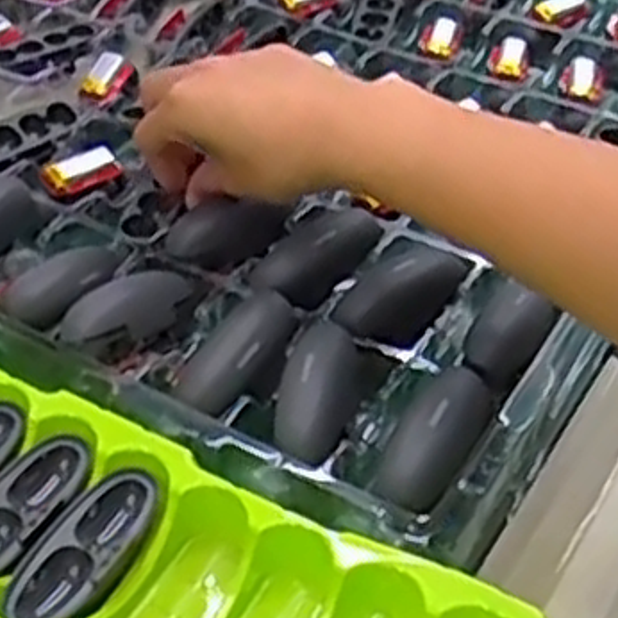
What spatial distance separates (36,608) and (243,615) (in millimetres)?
65

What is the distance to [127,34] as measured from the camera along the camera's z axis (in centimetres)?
63.4

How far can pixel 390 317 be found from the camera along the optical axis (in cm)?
46.8

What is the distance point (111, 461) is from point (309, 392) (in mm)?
80

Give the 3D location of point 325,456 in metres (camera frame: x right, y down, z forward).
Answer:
(0.006, 0.053, 0.410)

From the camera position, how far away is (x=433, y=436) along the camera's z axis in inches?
15.73

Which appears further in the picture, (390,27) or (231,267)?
(390,27)

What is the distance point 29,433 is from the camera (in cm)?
39.7

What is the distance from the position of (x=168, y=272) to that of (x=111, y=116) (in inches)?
5.39

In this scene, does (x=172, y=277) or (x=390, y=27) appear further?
(x=390, y=27)

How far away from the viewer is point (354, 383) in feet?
1.458

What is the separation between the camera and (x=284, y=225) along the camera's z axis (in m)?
0.512

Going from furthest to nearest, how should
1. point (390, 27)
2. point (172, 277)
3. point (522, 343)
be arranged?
point (390, 27)
point (172, 277)
point (522, 343)

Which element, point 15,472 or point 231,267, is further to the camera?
point 231,267

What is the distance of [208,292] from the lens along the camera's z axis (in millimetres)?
479

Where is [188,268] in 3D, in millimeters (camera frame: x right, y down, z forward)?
(-52, -17, 486)

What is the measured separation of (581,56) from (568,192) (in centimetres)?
31.2

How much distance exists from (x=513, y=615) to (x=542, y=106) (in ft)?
1.103

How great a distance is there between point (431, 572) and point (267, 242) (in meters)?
0.212

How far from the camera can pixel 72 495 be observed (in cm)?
37.8

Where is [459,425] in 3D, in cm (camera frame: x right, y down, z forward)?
(5.4, 4.2, 40.8)

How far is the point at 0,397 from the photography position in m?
0.408

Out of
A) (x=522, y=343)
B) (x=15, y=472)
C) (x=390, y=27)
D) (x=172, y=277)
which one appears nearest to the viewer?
(x=15, y=472)
